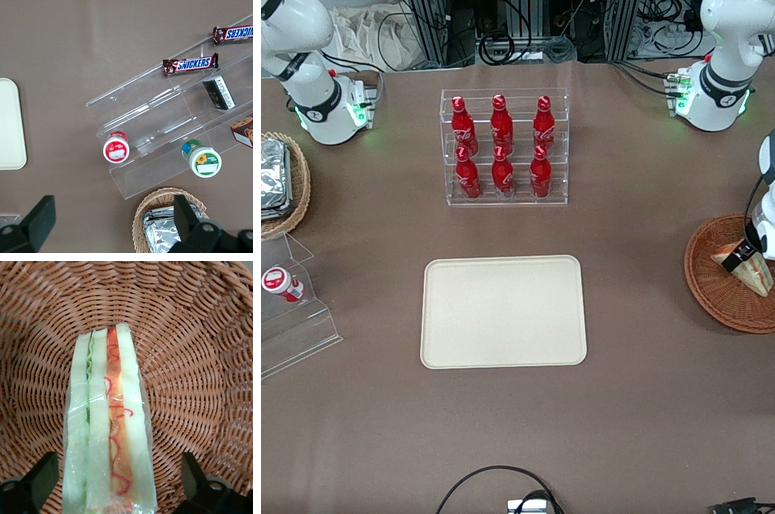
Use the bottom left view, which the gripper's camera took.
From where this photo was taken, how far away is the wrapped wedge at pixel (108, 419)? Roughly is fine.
About 13 cm.

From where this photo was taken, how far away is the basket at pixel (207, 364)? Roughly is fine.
About 20 cm.

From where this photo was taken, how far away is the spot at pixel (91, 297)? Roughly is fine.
About 20 cm.

